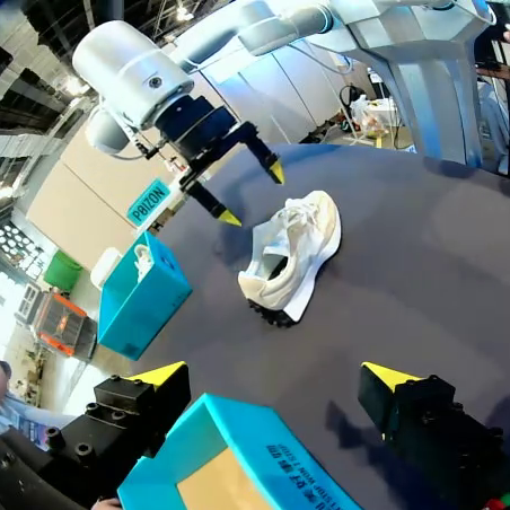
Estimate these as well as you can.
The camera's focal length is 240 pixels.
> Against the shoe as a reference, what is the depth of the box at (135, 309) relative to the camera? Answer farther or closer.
farther
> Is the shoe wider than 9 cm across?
yes
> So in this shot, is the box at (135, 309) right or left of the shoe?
left
